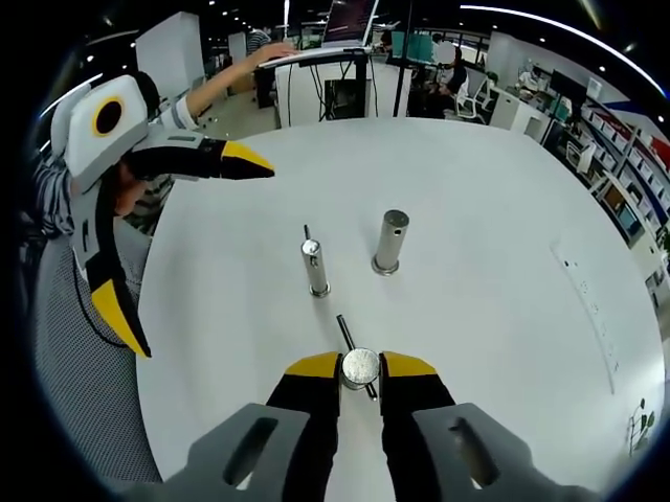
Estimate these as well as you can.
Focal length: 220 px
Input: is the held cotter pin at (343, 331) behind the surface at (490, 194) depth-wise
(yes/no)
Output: no
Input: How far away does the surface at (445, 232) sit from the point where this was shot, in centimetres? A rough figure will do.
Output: 24
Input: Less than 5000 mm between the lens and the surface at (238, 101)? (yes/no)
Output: yes
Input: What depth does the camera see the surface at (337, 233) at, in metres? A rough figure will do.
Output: 0.23
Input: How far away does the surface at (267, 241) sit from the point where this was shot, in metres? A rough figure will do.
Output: 0.23
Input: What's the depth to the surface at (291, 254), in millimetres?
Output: 217
